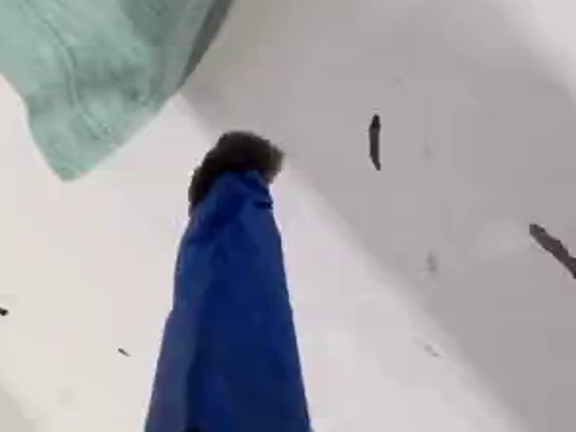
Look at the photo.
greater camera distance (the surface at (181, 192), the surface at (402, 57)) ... surface at (181, 192)
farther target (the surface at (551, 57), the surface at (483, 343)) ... surface at (483, 343)
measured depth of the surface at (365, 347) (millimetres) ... 207
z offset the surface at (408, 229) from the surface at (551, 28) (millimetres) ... 27
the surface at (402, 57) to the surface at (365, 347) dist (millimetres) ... 66
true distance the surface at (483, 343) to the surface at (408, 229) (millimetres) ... 28
